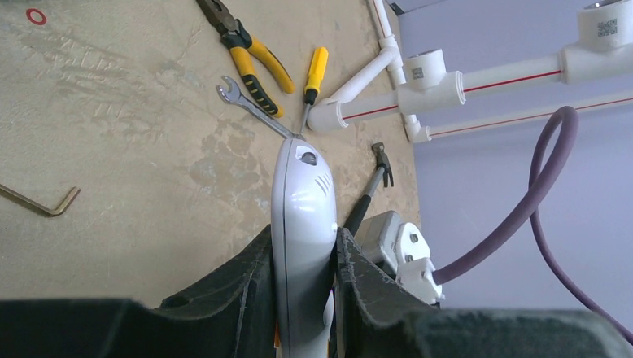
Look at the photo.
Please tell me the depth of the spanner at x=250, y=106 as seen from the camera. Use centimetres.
34.7
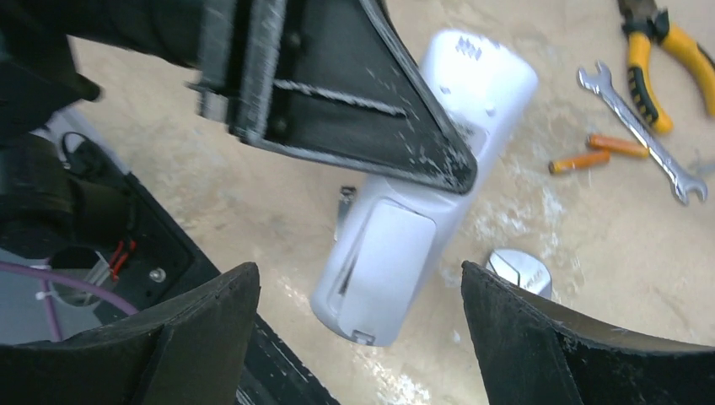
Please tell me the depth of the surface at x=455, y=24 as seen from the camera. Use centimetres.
33.9
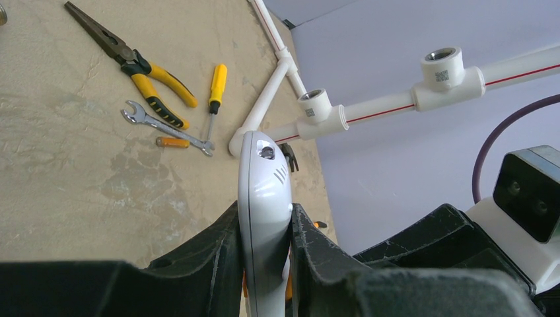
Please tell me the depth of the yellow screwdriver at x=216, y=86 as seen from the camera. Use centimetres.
43.1
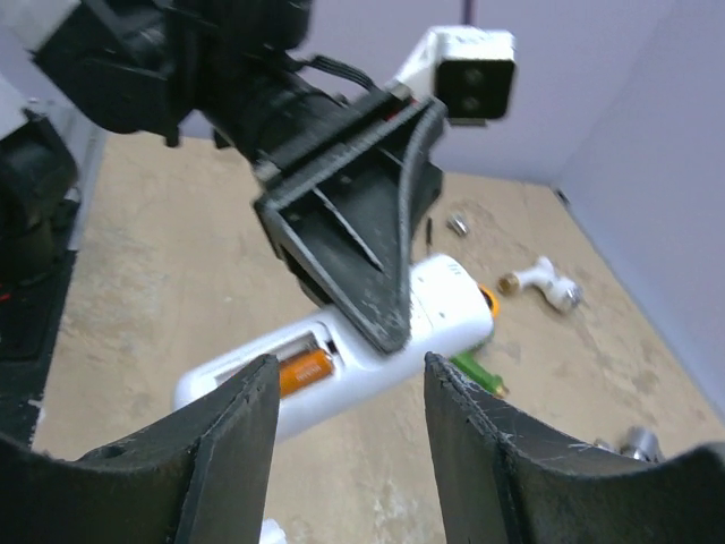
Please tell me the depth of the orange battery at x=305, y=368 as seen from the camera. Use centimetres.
20.0
